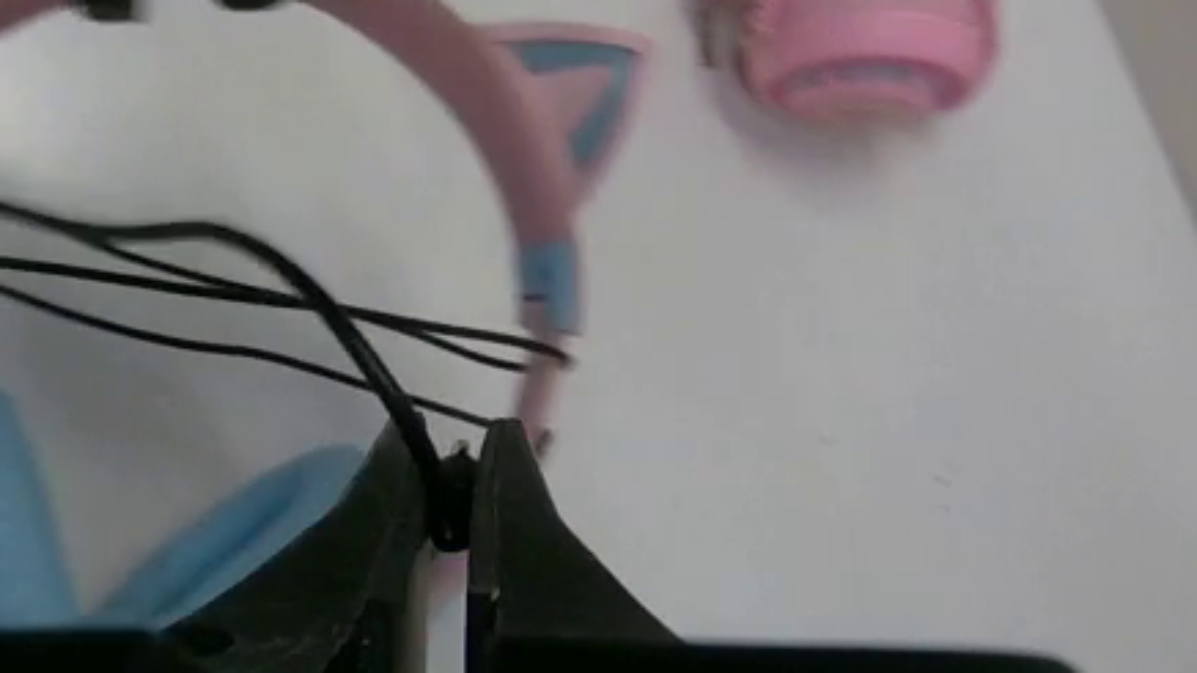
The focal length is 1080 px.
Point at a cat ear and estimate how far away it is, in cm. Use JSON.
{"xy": [583, 72], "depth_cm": 27.2}
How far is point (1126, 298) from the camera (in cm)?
65.2
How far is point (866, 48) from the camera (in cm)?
45.7
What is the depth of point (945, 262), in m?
0.584
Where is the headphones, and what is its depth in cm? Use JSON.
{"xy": [822, 45], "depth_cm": 46.3}
